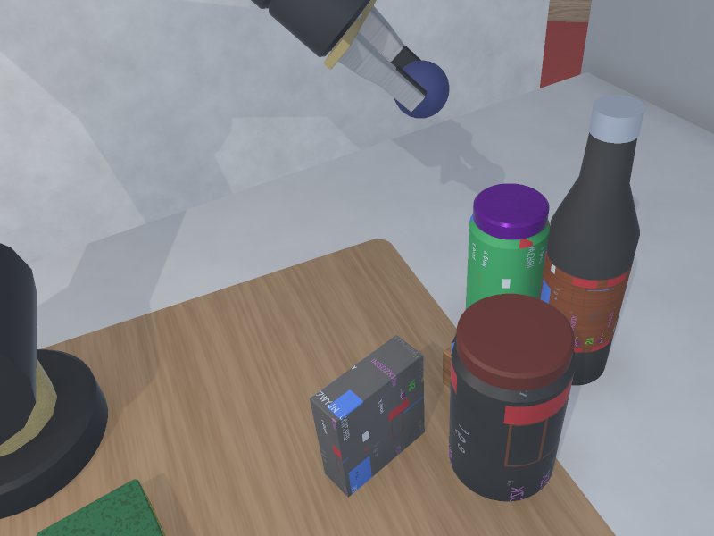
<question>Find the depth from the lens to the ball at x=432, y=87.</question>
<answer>Roughly 44.3 cm.</answer>
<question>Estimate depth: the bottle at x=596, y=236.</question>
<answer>43.0 cm, roughly.</answer>
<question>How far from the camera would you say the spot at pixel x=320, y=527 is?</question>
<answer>That's 45.0 cm.</answer>
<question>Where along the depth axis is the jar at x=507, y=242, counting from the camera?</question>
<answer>Roughly 47.7 cm.</answer>
